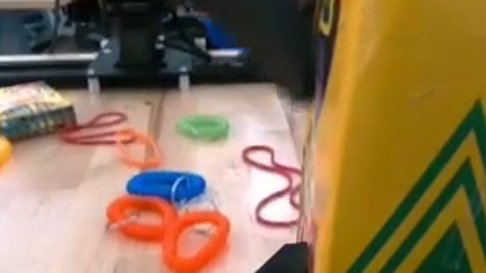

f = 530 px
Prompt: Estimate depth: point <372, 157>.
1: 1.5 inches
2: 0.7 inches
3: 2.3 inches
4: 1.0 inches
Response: 3

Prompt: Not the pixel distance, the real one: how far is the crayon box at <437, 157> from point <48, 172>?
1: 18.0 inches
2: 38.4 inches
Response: 1

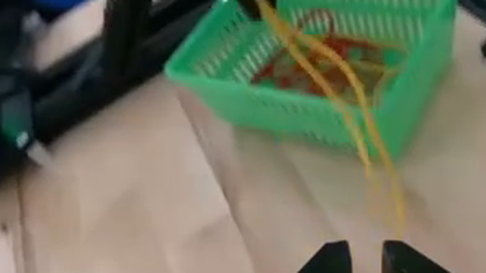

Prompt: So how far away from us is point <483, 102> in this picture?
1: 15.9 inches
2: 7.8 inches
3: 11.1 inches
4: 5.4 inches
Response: 3

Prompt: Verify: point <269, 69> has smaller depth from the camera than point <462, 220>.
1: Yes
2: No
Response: 2

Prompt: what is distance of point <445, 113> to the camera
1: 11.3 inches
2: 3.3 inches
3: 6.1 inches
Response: 1

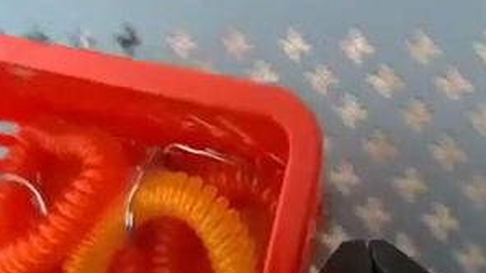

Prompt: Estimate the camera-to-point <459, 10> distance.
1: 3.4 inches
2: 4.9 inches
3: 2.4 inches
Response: 2

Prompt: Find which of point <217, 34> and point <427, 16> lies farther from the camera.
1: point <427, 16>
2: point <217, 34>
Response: 2

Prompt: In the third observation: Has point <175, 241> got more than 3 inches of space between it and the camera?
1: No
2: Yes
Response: 2

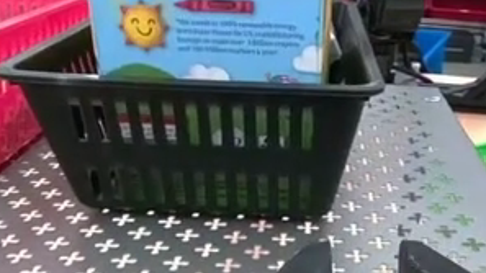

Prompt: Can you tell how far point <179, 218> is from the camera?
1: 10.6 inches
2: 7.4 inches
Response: 2

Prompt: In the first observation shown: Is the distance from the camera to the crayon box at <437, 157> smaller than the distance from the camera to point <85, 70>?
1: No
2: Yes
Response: 2

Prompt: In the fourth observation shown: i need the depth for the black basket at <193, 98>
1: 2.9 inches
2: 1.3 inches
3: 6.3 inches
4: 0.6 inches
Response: 3

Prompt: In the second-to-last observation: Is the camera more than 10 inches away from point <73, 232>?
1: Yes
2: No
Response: 2

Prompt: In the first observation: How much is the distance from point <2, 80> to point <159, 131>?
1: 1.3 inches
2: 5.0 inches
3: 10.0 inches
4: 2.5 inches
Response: 3

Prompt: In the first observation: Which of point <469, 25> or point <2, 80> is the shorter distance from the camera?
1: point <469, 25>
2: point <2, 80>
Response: 1

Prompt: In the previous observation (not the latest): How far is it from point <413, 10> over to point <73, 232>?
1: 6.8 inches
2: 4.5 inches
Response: 2

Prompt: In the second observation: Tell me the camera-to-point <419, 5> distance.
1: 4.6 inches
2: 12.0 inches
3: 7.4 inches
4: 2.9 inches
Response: 2

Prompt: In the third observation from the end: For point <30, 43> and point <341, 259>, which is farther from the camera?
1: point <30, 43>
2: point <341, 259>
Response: 1

